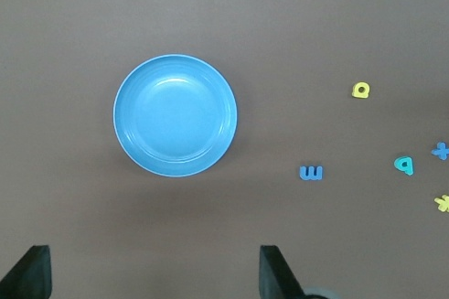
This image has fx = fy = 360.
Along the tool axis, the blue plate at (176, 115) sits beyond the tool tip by 42 centimetres.
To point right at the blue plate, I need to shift 1 centimetre to the right and 3 centimetres up.
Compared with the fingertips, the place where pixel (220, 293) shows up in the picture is lower.
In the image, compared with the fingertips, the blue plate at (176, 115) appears higher.
